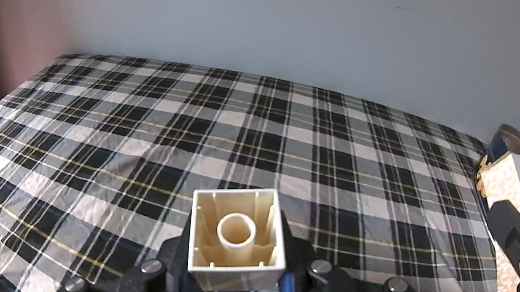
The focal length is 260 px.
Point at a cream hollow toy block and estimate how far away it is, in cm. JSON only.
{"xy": [235, 227], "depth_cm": 9.1}
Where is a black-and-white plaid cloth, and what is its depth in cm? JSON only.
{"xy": [83, 170], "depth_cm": 18.5}
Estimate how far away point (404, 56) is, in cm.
27.1
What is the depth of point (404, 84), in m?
0.29
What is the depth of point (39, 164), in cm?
18.3
